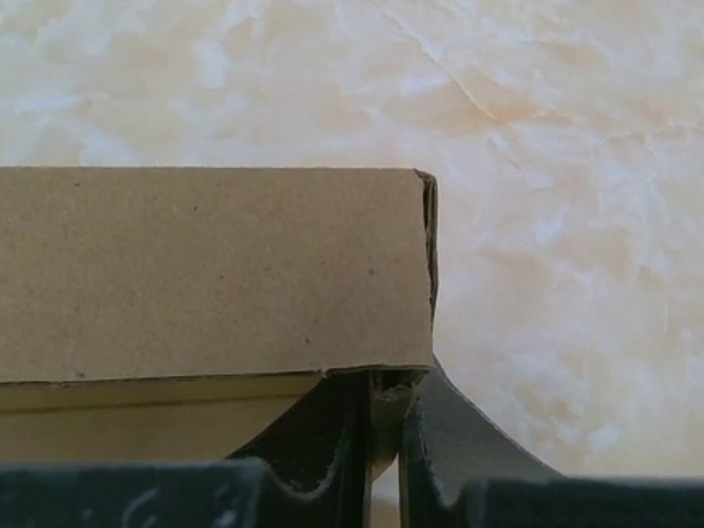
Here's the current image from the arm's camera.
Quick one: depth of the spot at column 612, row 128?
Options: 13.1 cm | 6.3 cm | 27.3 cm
27.3 cm
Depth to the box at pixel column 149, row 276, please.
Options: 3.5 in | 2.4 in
3.5 in
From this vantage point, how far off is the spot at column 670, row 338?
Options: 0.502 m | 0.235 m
0.235 m
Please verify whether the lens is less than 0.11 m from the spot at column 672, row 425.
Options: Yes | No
No
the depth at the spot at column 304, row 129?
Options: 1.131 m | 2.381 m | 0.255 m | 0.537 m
0.255 m
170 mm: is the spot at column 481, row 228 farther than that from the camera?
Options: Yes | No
Yes
